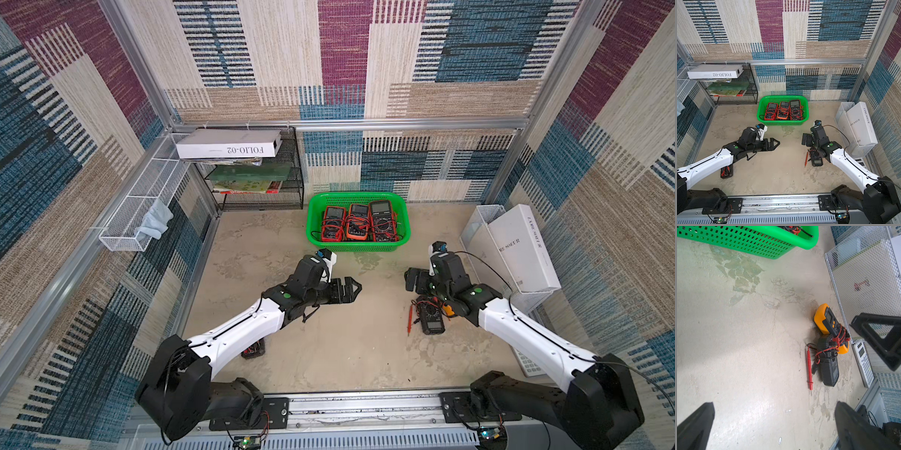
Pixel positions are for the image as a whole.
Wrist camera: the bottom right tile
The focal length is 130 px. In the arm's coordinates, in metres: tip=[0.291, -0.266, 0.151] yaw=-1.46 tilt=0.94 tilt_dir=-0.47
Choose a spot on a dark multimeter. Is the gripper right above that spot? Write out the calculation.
Dark multimeter: pixel (830, 367)
Going straight down, the gripper lands at: (723, 391)
Error right in the image ≈ 0.227 m
Error up in the image ≈ 0.037 m
Image right, in the arm's axes = (cos(yaw), sin(yaw)) = (cos(-1.46), sin(-1.46)) = (0.111, -0.994)
Image up, in the arm's axes = (-sin(yaw), cos(yaw)) = (0.994, 0.111)
Move = error right × image right + error up × image up = 0.227 × (0.111, -0.994) + 0.037 × (0.994, 0.111) = (0.062, -0.222) m
Target = tip + move = (0.291, -0.266) + (0.062, -0.222) = (0.353, -0.488) m
Length of the move = √(0.062² + (-0.222)²) = 0.230 m
Lined up (within 0.02 m)? 0.230 ≥ 0.02, so no
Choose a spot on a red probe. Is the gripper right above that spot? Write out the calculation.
Red probe: pixel (810, 367)
Going straight down, the gripper lands at: (723, 391)
Error right in the image ≈ 0.195 m
Error up in the image ≈ 0.038 m
Image right, in the arm's axes = (cos(yaw), sin(yaw)) = (cos(-1.46), sin(-1.46)) = (0.111, -0.994)
Image up, in the arm's axes = (-sin(yaw), cos(yaw)) = (0.994, 0.111)
Move = error right × image right + error up × image up = 0.195 × (0.111, -0.994) + 0.038 × (0.994, 0.111) = (0.059, -0.190) m
Target = tip + move = (0.291, -0.266) + (0.059, -0.190) = (0.350, -0.456) m
Length of the move = √(0.059² + (-0.190)²) = 0.199 m
Lined up (within 0.02 m)? 0.199 ≥ 0.02, so no
